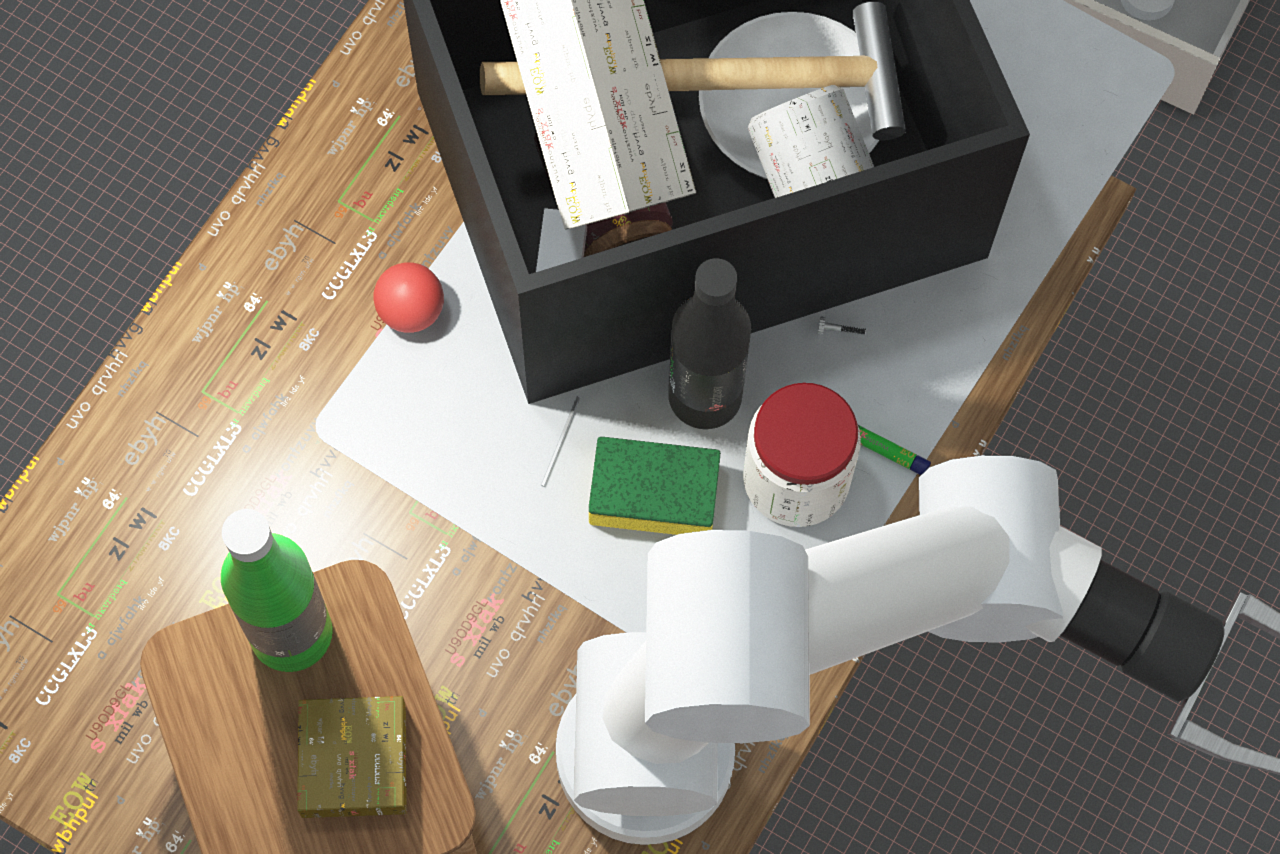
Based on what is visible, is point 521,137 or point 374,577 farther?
point 521,137

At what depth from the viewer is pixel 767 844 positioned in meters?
2.610

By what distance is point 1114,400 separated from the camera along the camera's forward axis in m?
2.794

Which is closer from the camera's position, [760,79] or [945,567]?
[945,567]

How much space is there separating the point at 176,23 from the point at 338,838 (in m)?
1.509

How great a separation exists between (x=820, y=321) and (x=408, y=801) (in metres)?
0.536

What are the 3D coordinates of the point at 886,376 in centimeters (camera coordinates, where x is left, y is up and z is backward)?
(-20.0, 4.1, -198.2)

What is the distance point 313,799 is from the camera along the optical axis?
5.554ft

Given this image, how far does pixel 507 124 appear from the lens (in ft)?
6.746

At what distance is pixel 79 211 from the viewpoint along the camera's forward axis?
286.6 cm

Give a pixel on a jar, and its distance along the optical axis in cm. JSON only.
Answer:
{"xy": [801, 454], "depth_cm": 184.0}

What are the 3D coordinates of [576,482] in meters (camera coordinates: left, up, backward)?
(0.051, -0.044, -1.947)

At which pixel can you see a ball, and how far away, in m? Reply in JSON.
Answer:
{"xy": [408, 297], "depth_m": 1.943}

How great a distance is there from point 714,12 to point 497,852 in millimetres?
741

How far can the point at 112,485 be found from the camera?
1944mm

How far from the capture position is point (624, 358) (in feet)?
6.398

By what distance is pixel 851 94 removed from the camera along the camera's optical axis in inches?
80.97

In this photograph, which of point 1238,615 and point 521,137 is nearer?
point 1238,615

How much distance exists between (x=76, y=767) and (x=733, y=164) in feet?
2.369
